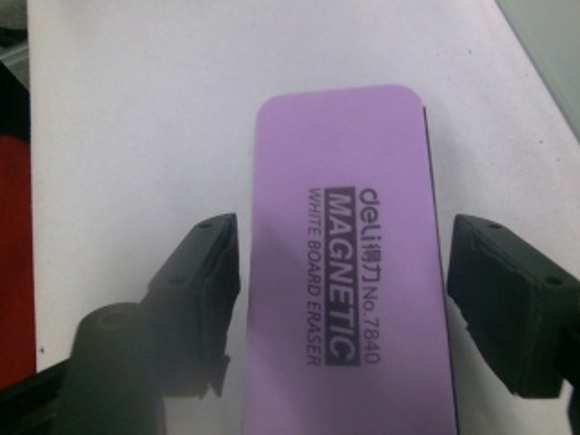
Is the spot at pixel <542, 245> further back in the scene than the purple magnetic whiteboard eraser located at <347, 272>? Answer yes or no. Yes
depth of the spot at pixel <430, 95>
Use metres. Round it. 0.14
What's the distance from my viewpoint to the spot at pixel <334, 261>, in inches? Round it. 3
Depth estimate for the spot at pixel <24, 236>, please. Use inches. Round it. 10
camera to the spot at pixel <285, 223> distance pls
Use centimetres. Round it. 9
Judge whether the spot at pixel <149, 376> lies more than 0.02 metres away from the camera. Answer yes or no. Yes
